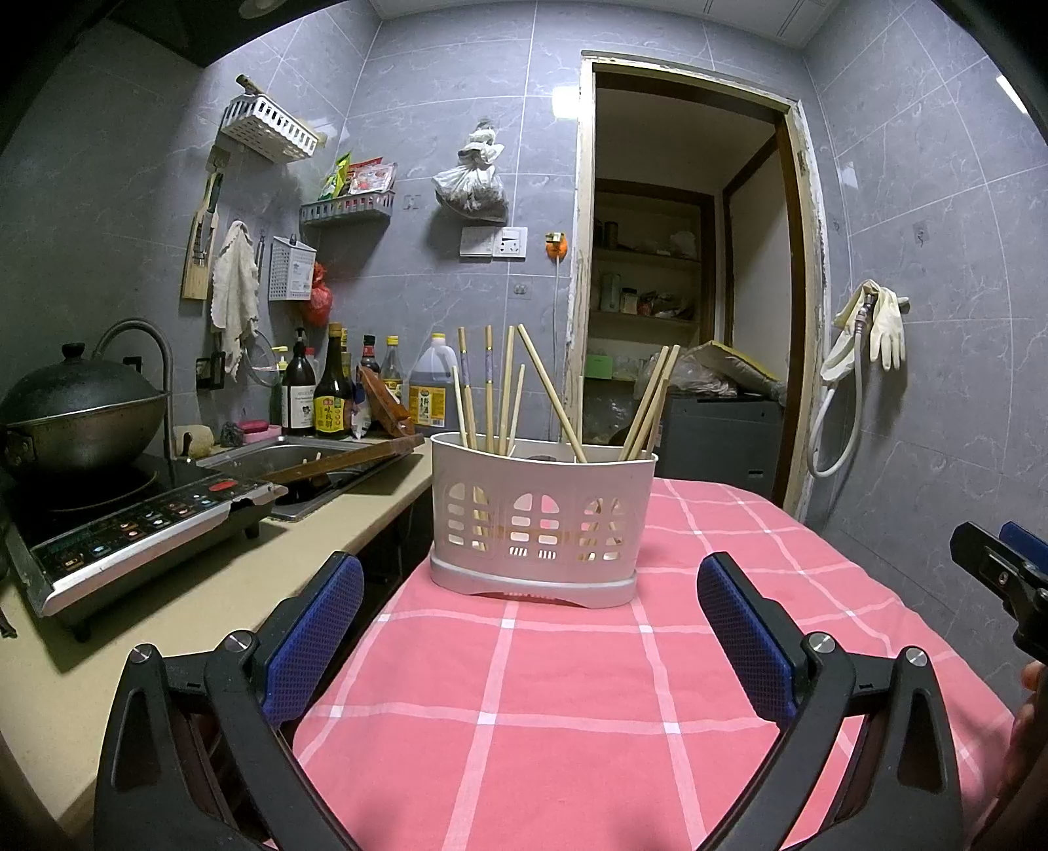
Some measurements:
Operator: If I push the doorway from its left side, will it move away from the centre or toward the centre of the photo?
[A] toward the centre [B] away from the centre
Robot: B
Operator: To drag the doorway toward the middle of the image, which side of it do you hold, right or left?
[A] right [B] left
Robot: B
